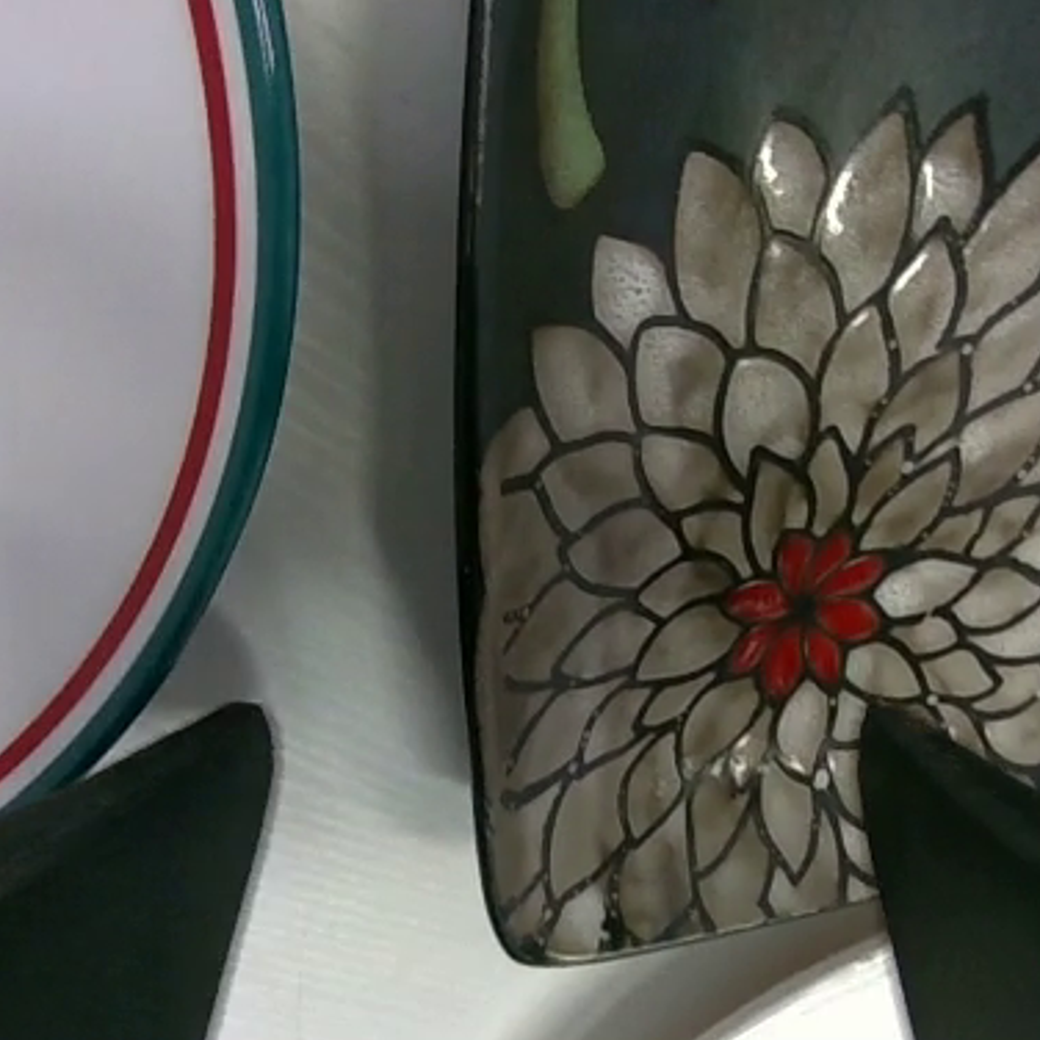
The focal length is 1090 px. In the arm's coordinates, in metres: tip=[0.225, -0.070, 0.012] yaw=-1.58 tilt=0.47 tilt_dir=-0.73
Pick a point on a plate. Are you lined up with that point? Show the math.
Plate: pixel (6, 192)
Going straight down, the gripper lands at: (559, 728)
Gap right in the image ≈ -0.053 m
Gap up in the image ≈ 0.073 m
Image right, in the arm's axes = (cos(yaw), sin(yaw)) = (cos(-1.58), sin(-1.58)) = (-0.009, -1.000)
Image up, in the arm's axes = (-sin(yaw), cos(yaw)) = (1.000, -0.009)
Move = gap right × image right + gap up × image up = -0.053 × (-0.009, -1.000) + 0.073 × (1.000, -0.009) = (0.073, 0.052) m
Target = tip + move = (0.225, -0.070) + (0.073, 0.052) = (0.298, -0.018) m
Length of the move = √(0.073² + 0.052²) = 0.090 m
Lined up (within 0.02 m)? 0.090 ≥ 0.02, so no
